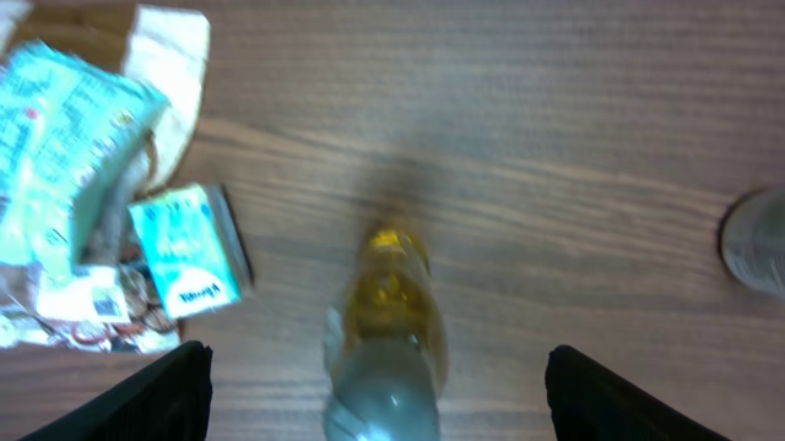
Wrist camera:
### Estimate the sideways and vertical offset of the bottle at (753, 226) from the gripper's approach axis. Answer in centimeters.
Right 21.0 cm, then down 2.7 cm

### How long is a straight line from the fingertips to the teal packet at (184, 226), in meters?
Roughly 0.192 m

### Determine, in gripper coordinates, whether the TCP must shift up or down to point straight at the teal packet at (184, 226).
Down

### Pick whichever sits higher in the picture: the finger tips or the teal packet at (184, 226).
The teal packet at (184, 226)

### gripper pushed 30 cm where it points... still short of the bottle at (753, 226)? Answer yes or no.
No

